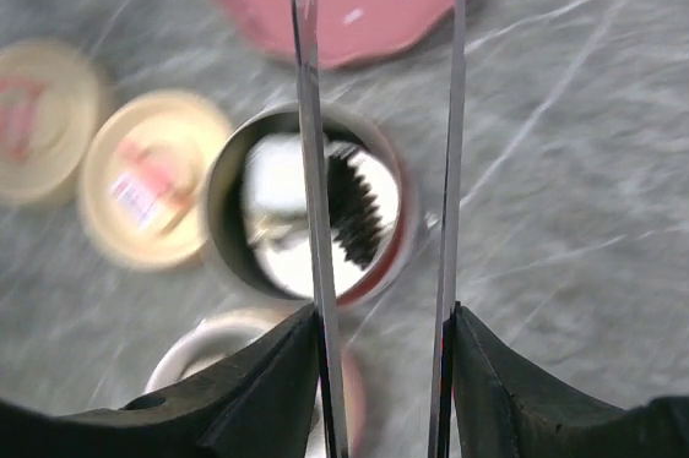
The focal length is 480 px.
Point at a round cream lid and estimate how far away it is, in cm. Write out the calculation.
Location: (151, 156)
Opposite edges: (129, 265), (170, 93)
Size in the image = √((170 - 129)² + (265 - 93)²) = 177 px
Actual size ≈ 11.7 cm
Depth = focal length · actual size / size in the image = 480 · 11.7 / 177 = 31.7 cm
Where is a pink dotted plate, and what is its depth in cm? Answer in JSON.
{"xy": [376, 9], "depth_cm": 30.6}
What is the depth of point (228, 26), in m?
0.33
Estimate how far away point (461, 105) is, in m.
0.30
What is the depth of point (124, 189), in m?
0.32
